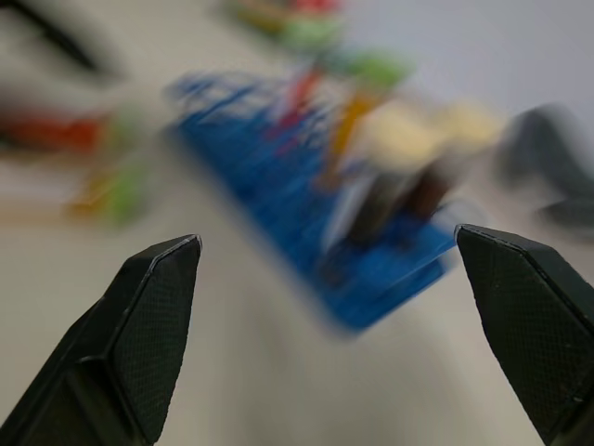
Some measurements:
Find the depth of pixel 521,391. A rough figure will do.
3 in
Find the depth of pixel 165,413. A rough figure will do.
3 in
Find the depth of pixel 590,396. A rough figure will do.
2 in
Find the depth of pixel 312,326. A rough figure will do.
8 in
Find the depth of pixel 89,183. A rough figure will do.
9 in
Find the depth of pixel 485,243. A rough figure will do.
3 in
